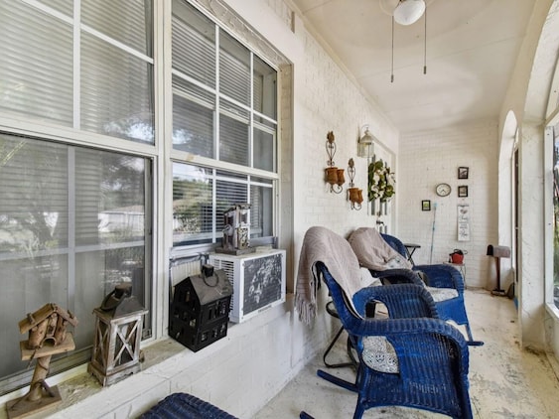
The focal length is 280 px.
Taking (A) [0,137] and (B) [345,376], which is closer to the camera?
(A) [0,137]

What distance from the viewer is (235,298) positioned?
5.02 ft

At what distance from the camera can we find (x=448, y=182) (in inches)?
202

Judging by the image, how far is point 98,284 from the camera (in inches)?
45.7

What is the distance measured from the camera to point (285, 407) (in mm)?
1780

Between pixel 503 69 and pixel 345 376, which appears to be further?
pixel 503 69

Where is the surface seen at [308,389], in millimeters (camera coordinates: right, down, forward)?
(200, 1246, 1959)

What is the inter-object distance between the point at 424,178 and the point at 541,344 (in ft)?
11.1

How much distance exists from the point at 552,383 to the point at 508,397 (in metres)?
0.46

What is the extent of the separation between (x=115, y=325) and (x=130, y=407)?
1.02 feet

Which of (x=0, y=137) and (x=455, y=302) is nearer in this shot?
(x=0, y=137)

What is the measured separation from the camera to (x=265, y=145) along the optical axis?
84.4 inches

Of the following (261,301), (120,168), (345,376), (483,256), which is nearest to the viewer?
(120,168)

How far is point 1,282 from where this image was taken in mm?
929

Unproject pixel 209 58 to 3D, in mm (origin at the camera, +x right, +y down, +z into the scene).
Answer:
(-411, -897, 1687)

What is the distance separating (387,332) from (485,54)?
3060mm

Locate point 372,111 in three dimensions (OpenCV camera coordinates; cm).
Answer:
(136, -142, 411)

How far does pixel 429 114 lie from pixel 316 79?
2860 mm

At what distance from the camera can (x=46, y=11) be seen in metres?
1.01

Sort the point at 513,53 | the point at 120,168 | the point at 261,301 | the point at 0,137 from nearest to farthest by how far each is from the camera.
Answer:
the point at 0,137
the point at 120,168
the point at 261,301
the point at 513,53

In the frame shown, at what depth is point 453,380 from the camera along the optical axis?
128 cm

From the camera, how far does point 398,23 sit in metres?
2.21

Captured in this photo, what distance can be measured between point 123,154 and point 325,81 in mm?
2115
